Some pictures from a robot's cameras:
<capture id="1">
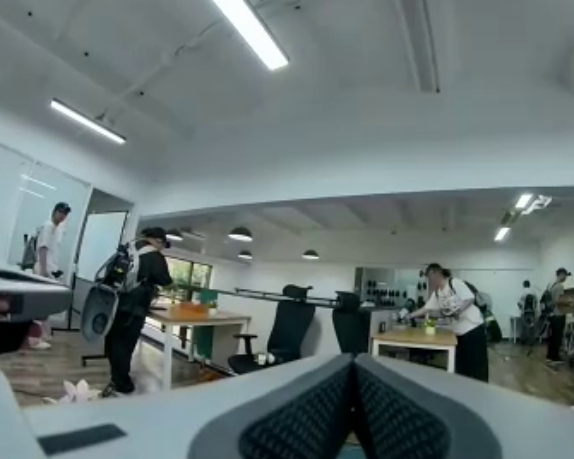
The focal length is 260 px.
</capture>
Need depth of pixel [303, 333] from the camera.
Roughly 2.23 m from the viewpoint.
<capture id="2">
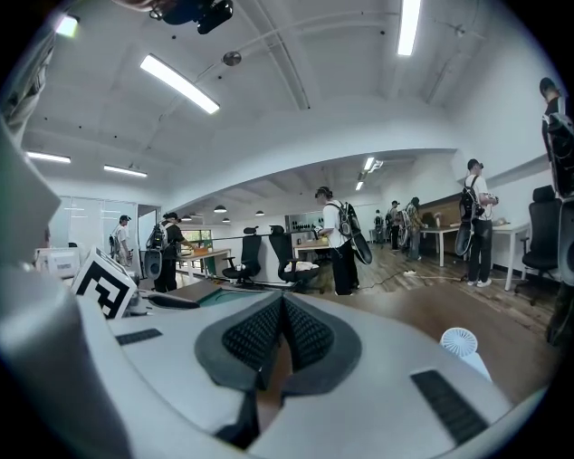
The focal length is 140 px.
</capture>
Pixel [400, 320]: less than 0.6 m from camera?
Yes
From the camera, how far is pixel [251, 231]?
Somewhere near 2.45 m.
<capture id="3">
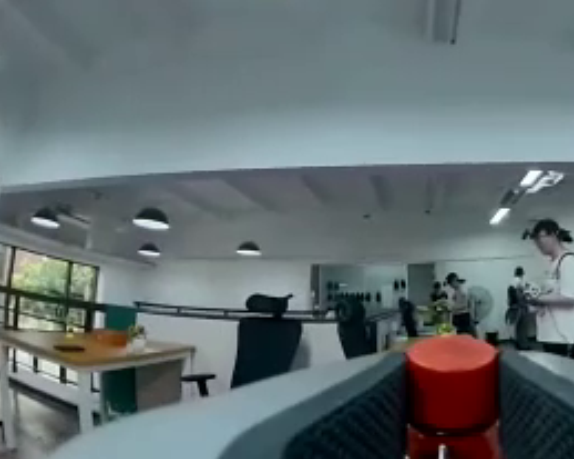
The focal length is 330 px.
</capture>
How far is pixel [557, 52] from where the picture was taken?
I'd say 2.05 m.
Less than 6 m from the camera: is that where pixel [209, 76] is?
Yes
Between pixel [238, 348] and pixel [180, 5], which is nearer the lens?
I'd say pixel [238, 348].
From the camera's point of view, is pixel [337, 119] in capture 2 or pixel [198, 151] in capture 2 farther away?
Pixel [198, 151] in capture 2 is further away.
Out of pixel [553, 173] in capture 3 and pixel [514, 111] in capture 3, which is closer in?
Going with pixel [514, 111] in capture 3.
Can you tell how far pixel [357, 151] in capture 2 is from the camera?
The depth is 1.90 m.
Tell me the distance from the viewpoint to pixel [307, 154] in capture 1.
About 3.10 m.
